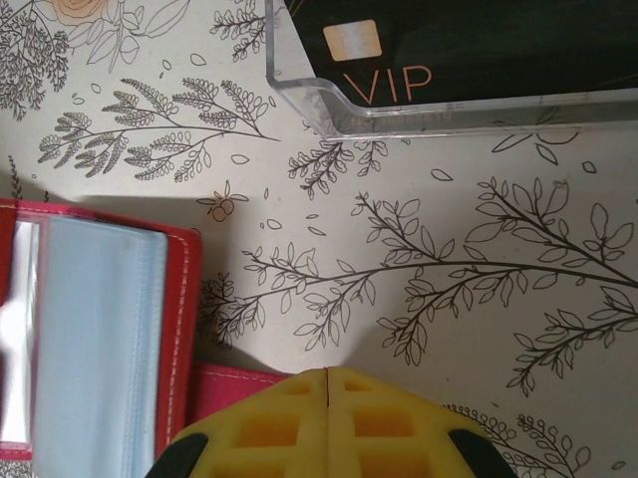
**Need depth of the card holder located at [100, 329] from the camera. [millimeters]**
124 millimeters

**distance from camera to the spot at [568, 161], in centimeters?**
9 centimeters

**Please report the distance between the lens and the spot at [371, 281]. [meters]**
0.11 meters

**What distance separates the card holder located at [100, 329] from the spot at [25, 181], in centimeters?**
9 centimeters

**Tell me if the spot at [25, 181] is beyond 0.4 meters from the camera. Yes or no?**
no

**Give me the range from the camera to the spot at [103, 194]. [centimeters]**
15 centimeters

